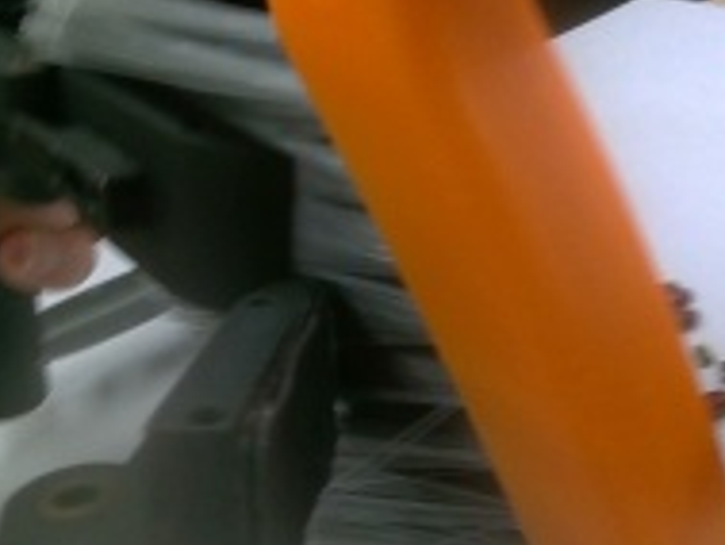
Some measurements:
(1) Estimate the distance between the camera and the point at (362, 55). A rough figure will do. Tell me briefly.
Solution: Roughly 0.07 meters from the viewpoint.
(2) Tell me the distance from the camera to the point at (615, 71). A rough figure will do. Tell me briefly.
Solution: Depth: 0.48 meters.
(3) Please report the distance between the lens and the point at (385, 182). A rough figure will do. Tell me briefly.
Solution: Roughly 0.07 meters.
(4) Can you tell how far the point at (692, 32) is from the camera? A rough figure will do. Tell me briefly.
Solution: I'd say 0.49 meters.
